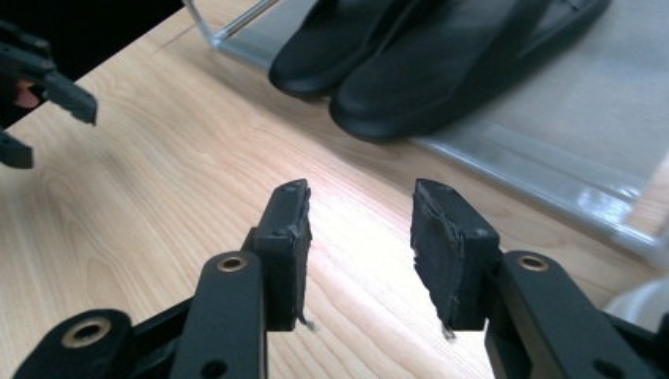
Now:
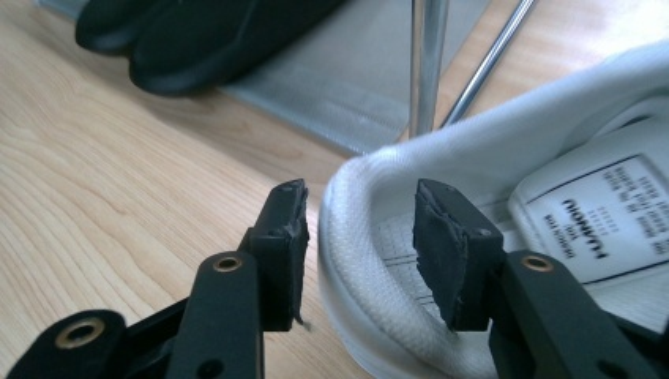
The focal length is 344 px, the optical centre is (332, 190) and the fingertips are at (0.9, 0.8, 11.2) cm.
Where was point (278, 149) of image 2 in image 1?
[480, 204]
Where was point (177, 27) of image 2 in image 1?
[377, 78]
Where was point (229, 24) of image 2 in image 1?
[439, 79]
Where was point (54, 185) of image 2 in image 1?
[235, 209]
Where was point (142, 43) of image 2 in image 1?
[343, 89]
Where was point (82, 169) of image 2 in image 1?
[263, 198]
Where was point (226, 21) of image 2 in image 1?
[431, 77]
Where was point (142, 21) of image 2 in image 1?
[337, 70]
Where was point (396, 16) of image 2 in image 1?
[600, 88]
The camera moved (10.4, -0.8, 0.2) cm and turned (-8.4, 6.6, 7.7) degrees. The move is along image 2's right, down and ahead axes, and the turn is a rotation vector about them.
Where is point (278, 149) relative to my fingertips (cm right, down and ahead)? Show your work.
Match in image 1: (480, 204)
Lens distortion: small
Corrected for the turn = (480, 204) rotated by (8.4, -6.6, -7.7) degrees = (433, 137)
Shift in x = 433 - 278 = 155 px
Pixels from centre = 433 - 332 = 101 px
Depth = (focal length · move right - pixels from centre · move ahead) / shift = (344 · 10.4 - 101 · 0.2) / 155 = (3577.6 - 20.2) / 155 = 3557.4 / 155 = 23.0 cm
Right of the camera = (x - centre x) · depth / focal length = (278 - 332) · 23.0 / 344 = -3.6 cm
Down from the camera = (y - centre y) · depth / focal length = (149 - 190) · 23.0 / 344 = -2.7 cm
From the fingertips = (right, down, depth) - fingertips = (-3.6, -2.7, 23.0) - (0.9, 0.8, 11.2) = (-4.5, -3.5, 11.8) cm
Would the fingertips close on that exact spot? no
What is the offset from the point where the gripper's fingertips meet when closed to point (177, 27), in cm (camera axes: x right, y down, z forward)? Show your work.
Match in image 1: (377, 78)
Lens distortion: small
Corrected for the turn = (377, 78) rotated by (8.4, -6.6, -7.7) degrees = (319, 17)
Shift in x = 319 - 177 = 142 px
Pixels from centre = 319 - 332 = -13 px
Depth = (focal length · move right - pixels from centre · move ahead) / shift = (344 · 10.4 - (-13) · 0.2) / 142 = (3577.6 - (-2.6)) / 142 = 3580.2 / 142 = 25.2 cm
Right of the camera ≈ -11.5 cm
Down from the camera ≈ -12.0 cm
From the fingertips = (right, down, depth) - fingertips = (-11.5, -12.0, 25.2) - (0.9, 0.8, 11.2) = (-12.4, -12.8, 14.0) cm
Would the fingertips close on that exact spot? no
